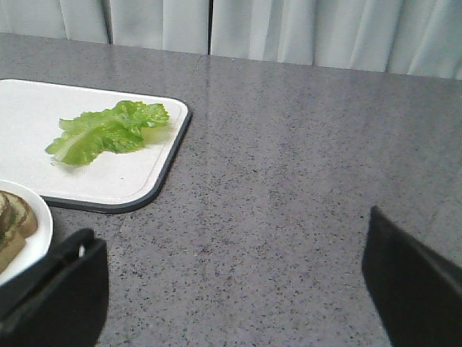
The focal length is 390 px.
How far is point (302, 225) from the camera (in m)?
0.392
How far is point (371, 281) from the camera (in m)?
0.111
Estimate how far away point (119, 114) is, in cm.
50.2
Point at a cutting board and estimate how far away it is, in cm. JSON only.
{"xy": [21, 107], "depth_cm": 54.2}
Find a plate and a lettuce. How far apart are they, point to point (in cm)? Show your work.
Plate: at (41, 227), depth ≈ 35.0 cm
Lettuce: at (108, 131), depth ≈ 47.8 cm
Difference in the image plane ≈ 9.2 cm
Depth difference = 47.8 − 35.0 = 12.8 cm
Total distance = √(difference in the image plane² + depth difference²) = √(9.2² + 12.8²) = 15.8 cm
